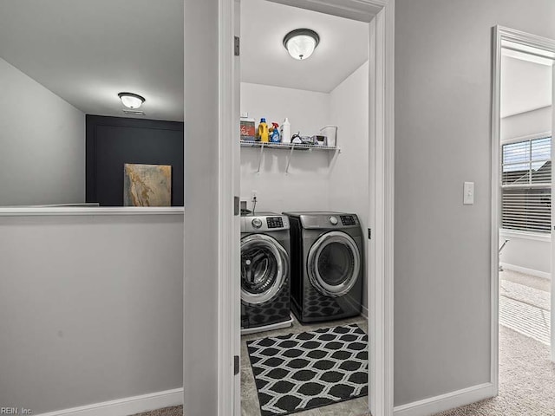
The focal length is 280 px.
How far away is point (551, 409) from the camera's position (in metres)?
1.55

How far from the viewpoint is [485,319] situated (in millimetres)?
1627

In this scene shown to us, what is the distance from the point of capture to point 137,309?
152 cm

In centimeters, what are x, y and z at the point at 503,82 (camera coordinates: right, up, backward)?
(275, 153, -339)

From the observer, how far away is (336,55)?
102 inches

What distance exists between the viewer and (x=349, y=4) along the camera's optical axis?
4.46 ft

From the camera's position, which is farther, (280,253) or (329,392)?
(280,253)

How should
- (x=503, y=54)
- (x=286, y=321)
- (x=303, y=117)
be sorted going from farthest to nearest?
(x=303, y=117)
(x=286, y=321)
(x=503, y=54)

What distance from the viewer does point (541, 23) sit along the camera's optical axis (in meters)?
1.71

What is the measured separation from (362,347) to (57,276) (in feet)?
6.84

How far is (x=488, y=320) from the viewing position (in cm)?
163

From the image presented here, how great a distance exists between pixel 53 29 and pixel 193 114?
4.37 ft

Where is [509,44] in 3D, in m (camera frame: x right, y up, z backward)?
(1.40, 0.98, -1.67)

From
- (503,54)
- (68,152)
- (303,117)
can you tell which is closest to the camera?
(503,54)

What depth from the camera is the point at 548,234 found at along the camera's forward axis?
4.18 m

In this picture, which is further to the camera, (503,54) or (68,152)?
(68,152)

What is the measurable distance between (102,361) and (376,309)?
147cm

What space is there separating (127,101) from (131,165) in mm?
489

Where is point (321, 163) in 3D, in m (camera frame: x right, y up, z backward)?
(0.54, 0.55, -3.44)

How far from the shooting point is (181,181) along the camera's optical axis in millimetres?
2006

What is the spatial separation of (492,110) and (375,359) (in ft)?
5.12

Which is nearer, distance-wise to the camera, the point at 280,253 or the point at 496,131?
the point at 496,131

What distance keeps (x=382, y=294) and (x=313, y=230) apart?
46.4 inches
